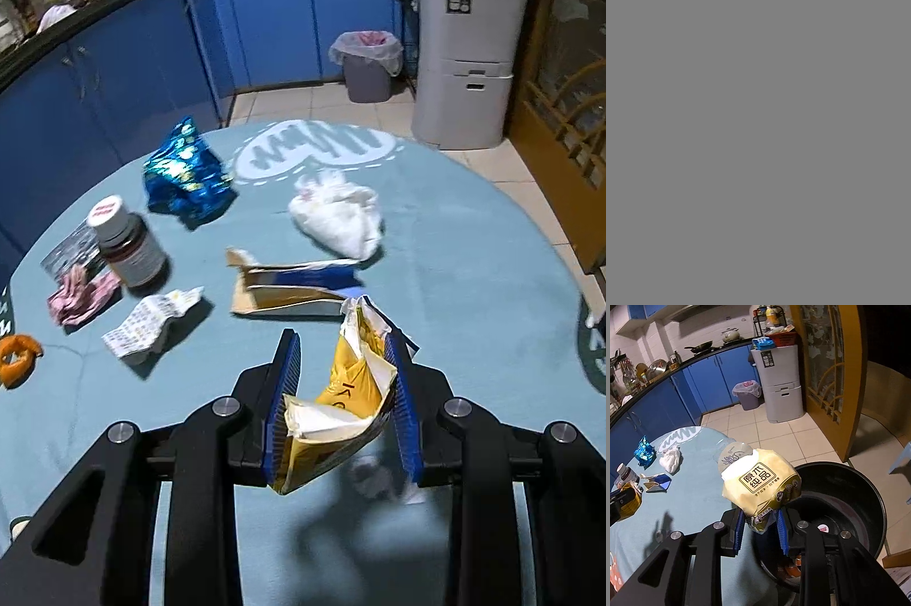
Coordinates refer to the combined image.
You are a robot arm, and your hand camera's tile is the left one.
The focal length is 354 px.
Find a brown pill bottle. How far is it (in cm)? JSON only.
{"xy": [128, 249], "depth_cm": 21.3}
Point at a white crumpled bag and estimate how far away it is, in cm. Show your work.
Pixel: (337, 214)
Endpoints: (321, 246), (356, 184)
Apparent span = √((356 − 321)² + (246 − 184)²) = 71 px
Actual span ≈ 5.2 cm
Depth = focal length × actual span ÷ apparent span = 354 × 5.2 ÷ 71 = 25.9 cm
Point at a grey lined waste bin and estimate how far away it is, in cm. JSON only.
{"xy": [366, 61], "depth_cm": 133.9}
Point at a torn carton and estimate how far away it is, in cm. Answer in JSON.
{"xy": [287, 285], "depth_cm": 21.0}
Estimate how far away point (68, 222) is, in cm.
30.5
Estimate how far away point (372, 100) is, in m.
1.513
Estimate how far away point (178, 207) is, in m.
0.269
